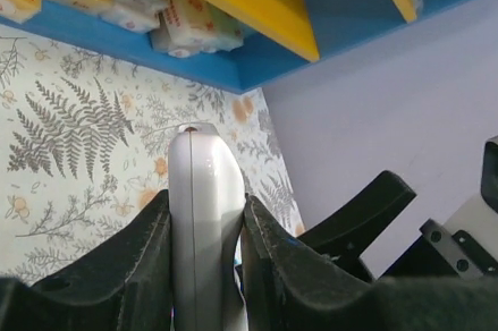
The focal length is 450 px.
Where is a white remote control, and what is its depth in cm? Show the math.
Pixel: (205, 177)
Edge pixels: (172, 272), (232, 270)
Span in pixels = sqrt((232 - 172)^2 + (272 - 270)^2) = 60 px
True span ≈ 1.6 cm
Distance from the camera = focal length * true span / span in pixels = 450 * 1.6 / 60 = 12.0 cm
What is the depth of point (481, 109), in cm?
66.7
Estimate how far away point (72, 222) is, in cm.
37.6
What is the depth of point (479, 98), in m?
0.668
